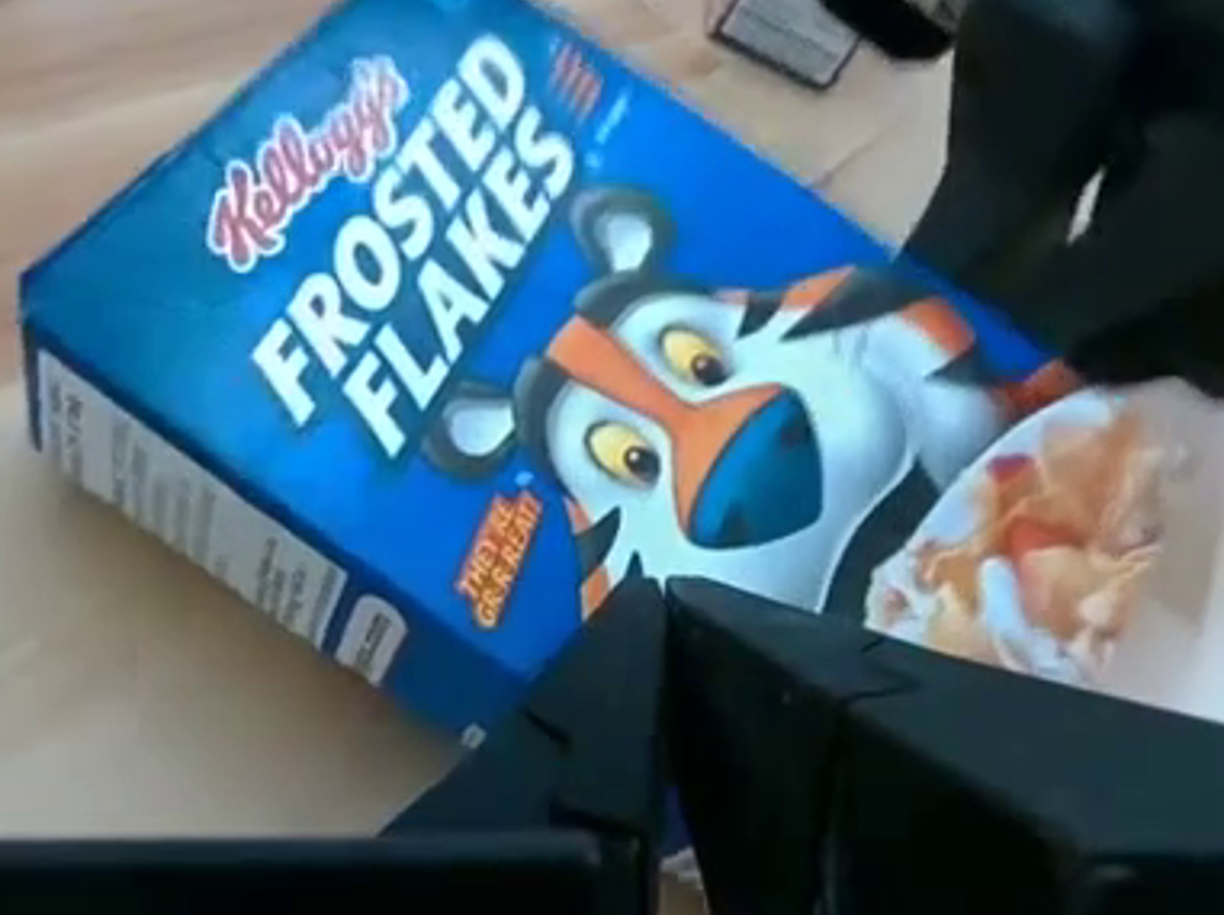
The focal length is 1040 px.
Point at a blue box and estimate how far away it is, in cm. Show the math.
Position in the image: (480, 357)
Edge pixels: (173, 151), (840, 609)
Size in pixels = √((840 - 173)² + (609 - 151)²) = 809 px
Real size ≈ 8.8 cm
Distance = focal length · real size / size in pixels = 1040 · 8.8 / 809 = 11.3 cm
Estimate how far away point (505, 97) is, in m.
0.134
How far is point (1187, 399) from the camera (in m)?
0.248
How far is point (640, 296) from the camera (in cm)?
12.6
